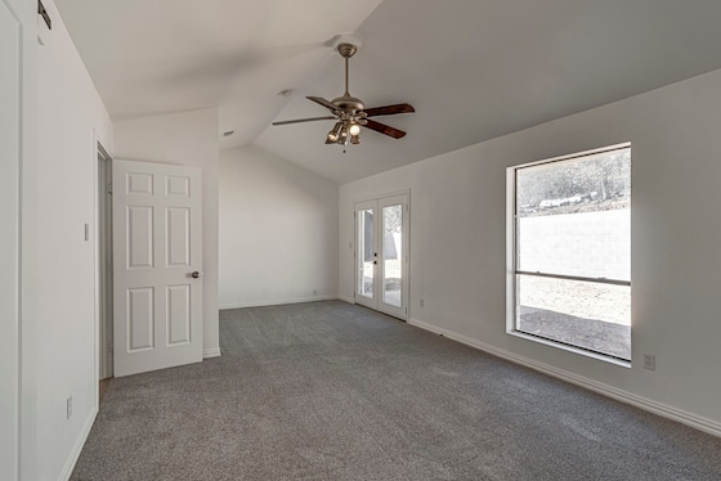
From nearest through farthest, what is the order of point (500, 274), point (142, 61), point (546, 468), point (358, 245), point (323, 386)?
1. point (546, 468)
2. point (142, 61)
3. point (323, 386)
4. point (500, 274)
5. point (358, 245)

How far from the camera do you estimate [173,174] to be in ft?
12.9

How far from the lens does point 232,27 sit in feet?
8.11

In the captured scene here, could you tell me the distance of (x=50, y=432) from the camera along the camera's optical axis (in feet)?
6.38

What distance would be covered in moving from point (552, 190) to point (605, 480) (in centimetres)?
257

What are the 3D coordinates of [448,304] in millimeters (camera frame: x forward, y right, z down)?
(5031, 1150, 828)

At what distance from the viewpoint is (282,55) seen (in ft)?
10.6

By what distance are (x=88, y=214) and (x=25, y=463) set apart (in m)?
1.91

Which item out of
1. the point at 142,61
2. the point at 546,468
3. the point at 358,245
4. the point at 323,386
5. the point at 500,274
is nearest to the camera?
the point at 546,468

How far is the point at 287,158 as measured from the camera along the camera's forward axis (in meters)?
7.28

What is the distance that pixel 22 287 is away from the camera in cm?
118

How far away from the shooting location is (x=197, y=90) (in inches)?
138

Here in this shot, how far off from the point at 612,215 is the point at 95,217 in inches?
162

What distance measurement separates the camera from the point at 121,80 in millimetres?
2858

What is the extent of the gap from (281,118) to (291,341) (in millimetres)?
3060

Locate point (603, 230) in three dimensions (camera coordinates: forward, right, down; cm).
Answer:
(335, 212, -9)

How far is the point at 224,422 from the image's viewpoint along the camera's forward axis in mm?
2820

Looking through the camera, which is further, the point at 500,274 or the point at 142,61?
the point at 500,274

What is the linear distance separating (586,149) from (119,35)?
359cm

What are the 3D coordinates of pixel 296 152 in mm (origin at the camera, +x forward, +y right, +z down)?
(6800, -1117, -1551)

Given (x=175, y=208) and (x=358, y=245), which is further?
(x=358, y=245)

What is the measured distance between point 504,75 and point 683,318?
2304 millimetres

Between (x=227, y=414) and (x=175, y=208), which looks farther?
(x=175, y=208)
